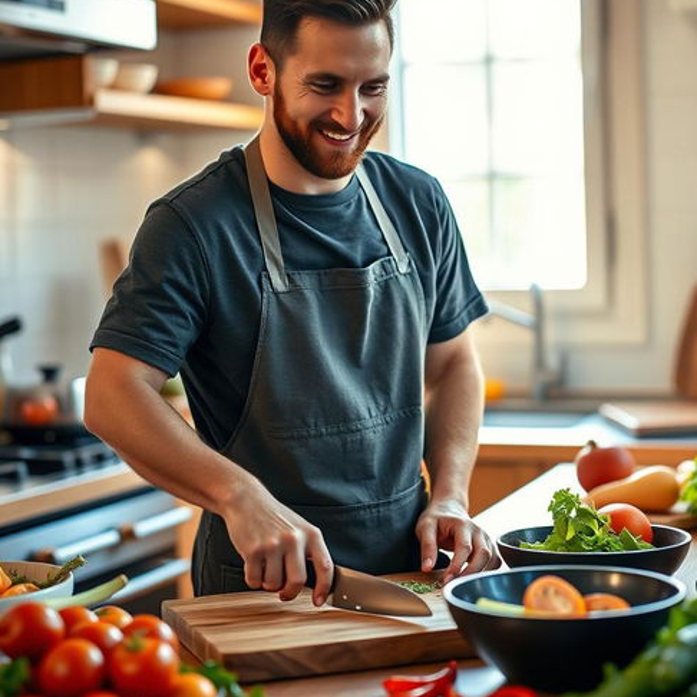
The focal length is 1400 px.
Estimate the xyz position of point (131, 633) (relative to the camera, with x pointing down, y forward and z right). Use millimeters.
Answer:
(267, 1322, -203)

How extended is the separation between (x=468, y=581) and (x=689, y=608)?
277 millimetres

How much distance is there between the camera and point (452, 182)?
4.33 meters

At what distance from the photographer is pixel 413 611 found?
158 centimetres

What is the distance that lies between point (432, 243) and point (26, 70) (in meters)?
1.70

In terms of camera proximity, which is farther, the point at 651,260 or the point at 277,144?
the point at 651,260

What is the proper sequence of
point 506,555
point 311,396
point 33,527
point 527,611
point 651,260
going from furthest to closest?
point 651,260, point 33,527, point 311,396, point 506,555, point 527,611

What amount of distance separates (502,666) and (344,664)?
210 millimetres

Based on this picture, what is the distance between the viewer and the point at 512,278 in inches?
168

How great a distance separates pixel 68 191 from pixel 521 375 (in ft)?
4.73

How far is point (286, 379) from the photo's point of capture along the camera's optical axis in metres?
2.02

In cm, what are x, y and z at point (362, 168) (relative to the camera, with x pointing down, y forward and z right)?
(-29, 226, 2)

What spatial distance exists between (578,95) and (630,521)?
259 centimetres

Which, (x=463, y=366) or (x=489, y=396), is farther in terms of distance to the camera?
(x=489, y=396)

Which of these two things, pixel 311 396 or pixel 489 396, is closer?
pixel 311 396

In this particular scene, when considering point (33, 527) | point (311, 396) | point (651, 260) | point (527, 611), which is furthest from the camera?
point (651, 260)

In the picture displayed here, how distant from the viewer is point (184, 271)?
194cm

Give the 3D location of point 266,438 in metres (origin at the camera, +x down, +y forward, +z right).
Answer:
(0.13, 2.02, -0.12)

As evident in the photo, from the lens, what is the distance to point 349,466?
6.82 feet

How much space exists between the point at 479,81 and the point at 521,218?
0.44 meters

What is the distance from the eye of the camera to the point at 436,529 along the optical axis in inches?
75.3

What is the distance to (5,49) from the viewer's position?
11.3 feet

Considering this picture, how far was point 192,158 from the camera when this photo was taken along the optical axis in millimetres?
4592
